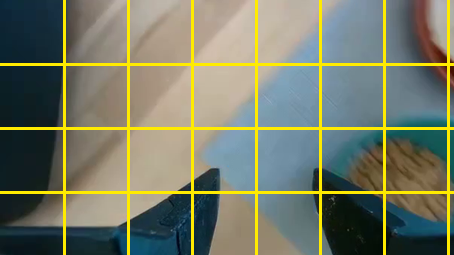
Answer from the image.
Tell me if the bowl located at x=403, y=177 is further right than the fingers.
Yes
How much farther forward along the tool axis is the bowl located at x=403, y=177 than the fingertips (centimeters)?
Approx. 8.5 cm.
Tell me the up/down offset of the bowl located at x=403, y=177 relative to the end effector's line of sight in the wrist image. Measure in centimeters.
Around 4.9 cm down, I think.
